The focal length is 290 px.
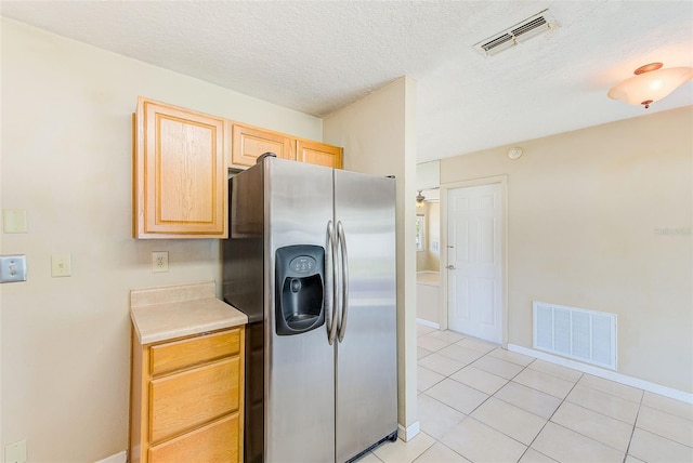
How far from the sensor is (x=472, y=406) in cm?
232

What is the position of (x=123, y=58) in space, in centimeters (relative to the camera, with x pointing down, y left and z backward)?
(-105, 135, -174)

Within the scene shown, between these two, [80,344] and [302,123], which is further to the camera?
[302,123]

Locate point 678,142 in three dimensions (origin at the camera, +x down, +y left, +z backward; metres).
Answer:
(-0.75, -2.80, -2.42)

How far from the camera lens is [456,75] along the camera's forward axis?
6.44 feet

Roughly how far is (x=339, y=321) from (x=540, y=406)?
77.2 inches

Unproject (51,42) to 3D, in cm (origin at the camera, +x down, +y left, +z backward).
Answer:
(-102, 159, -155)

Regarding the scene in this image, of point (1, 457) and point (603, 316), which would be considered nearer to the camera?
point (1, 457)

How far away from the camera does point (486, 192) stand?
367 centimetres

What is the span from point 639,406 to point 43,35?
474cm

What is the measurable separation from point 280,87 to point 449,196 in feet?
9.19

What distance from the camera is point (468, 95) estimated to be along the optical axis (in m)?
2.25

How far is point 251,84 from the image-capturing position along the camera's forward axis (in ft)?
6.81

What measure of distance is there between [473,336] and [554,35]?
3.38 metres

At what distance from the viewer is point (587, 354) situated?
2871mm

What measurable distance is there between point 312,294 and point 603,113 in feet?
9.77

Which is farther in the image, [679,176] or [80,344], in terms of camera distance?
[679,176]

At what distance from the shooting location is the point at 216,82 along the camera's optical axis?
6.72 feet

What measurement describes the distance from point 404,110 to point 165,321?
192cm

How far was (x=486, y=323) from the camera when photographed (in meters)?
3.67

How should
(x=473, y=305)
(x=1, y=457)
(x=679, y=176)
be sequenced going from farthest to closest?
(x=473, y=305) > (x=679, y=176) > (x=1, y=457)

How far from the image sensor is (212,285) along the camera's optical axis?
6.65 ft

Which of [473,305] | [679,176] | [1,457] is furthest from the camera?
[473,305]
